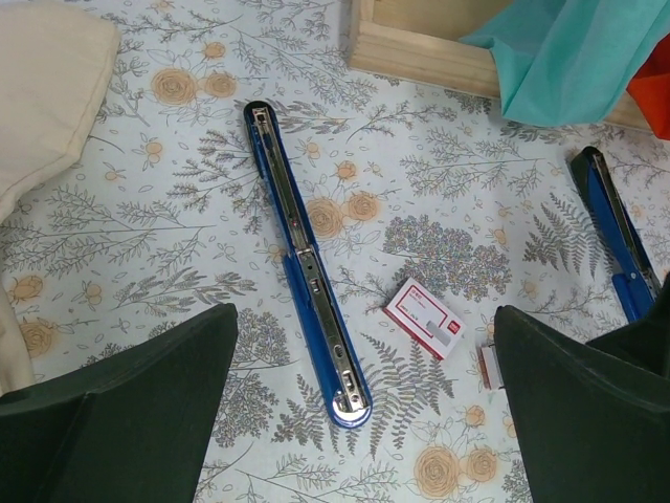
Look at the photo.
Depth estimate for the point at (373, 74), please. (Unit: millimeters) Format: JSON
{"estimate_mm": 470}
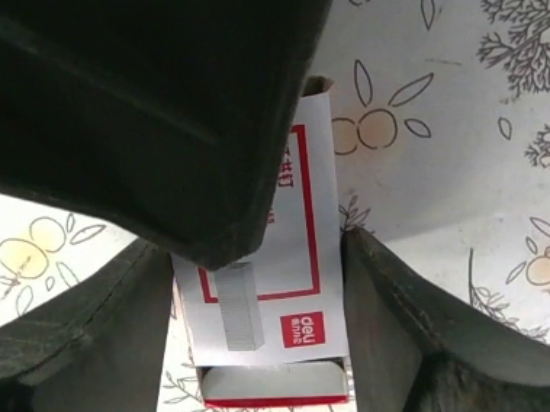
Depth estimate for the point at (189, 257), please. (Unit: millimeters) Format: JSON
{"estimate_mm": 109}
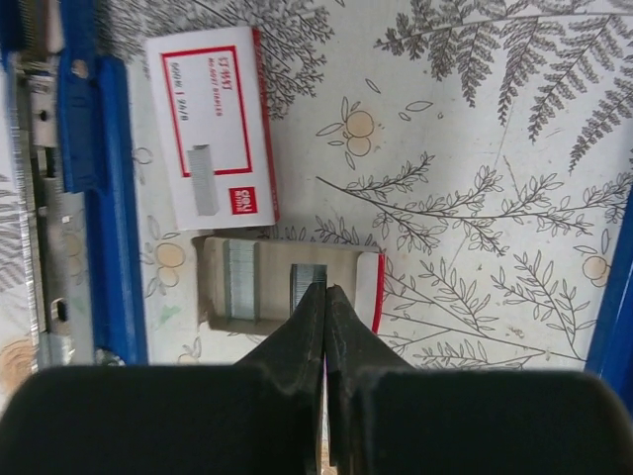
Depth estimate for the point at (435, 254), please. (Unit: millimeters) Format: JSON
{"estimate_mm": 167}
